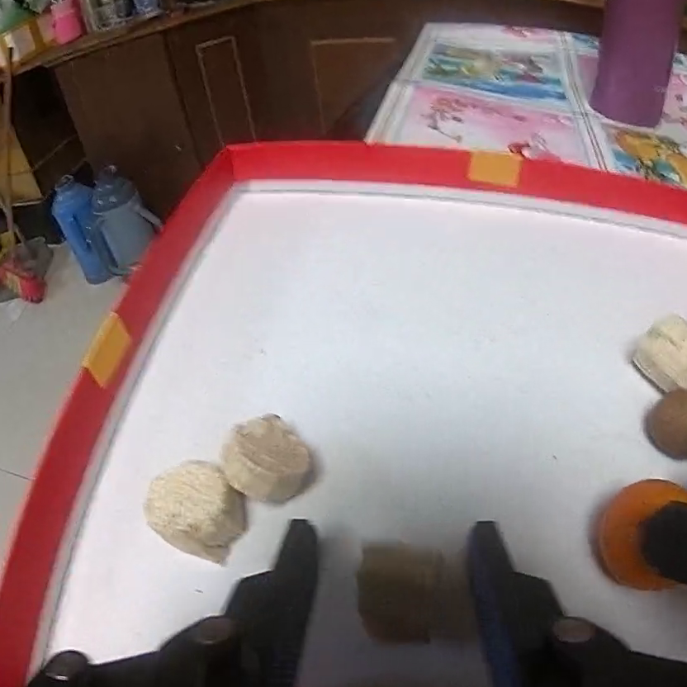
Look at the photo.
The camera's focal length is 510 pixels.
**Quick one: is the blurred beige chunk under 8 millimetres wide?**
No.

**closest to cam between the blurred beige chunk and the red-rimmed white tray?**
The blurred beige chunk is nearer.

